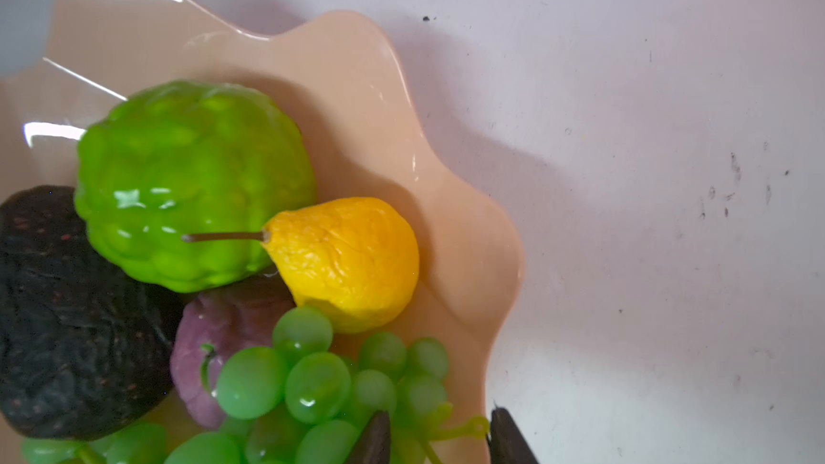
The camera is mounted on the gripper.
Prompt: Tell me: right or left, which direction moves the gripper away from the peach-pink fruit bowl at (347, 58)?
Response: right

Prompt: Is the end effector's horizontal position to the right of the bumpy green ball at (189, 182)? Reply YES or NO.
Response: YES

Prompt: Could you check whether the yellow fruit at (347, 260) is right or left of the gripper in this image?
Response: left

Prompt: The peach-pink fruit bowl at (347, 58) is fixed in place; which horizontal direction should the purple ball at (218, 336) be shifted to reach it?
Response: right

Prompt: Quick one: in the image, is the bumpy green ball at (189, 182) down or up from the purple ball at (218, 336)?
Response: up

